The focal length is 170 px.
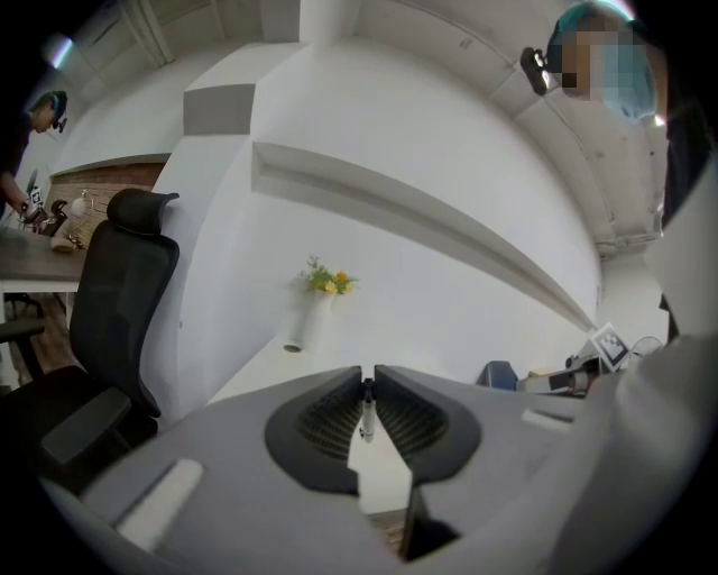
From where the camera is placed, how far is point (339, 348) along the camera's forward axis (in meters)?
0.691

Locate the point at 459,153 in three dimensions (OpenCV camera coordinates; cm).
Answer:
(50.7, -68.1, 66.5)

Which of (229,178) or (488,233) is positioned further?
(488,233)

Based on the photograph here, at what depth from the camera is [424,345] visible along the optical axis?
2.525 feet

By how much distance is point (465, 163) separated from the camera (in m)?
0.667

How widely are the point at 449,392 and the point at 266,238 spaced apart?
0.763 metres

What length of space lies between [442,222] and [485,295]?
490mm

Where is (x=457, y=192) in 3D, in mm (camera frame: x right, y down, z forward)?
(431, -417, 642)

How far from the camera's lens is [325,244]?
68.8 cm

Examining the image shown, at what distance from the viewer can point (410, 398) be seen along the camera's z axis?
75 mm

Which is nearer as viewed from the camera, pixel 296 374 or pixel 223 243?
pixel 296 374

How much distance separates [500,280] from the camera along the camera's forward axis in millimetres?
881

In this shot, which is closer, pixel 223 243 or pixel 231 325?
pixel 223 243

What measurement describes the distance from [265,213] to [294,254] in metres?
0.228

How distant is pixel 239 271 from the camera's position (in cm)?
61.9

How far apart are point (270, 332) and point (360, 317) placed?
1.256ft

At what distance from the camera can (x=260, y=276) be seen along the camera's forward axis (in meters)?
0.636
